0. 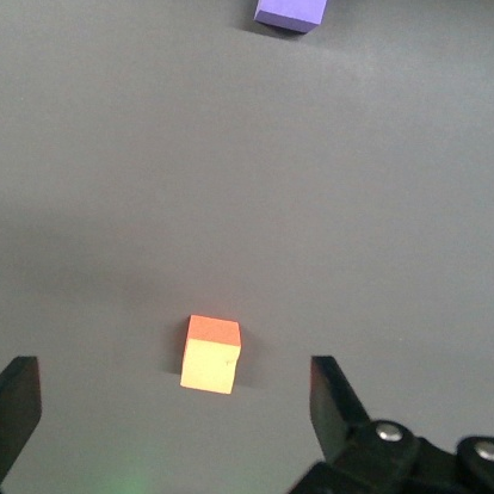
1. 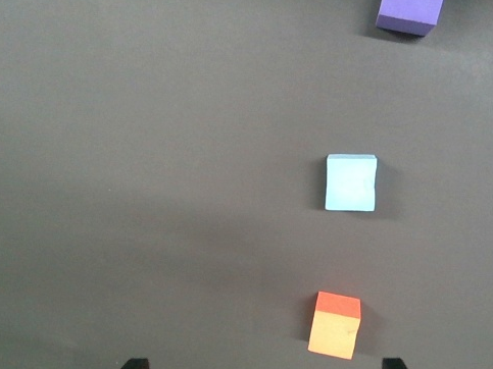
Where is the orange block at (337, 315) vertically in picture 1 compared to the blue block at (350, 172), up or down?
Down
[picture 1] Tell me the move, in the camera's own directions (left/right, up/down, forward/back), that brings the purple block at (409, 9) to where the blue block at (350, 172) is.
5.5 centimetres left; 16.6 centimetres down; 5.2 centimetres forward
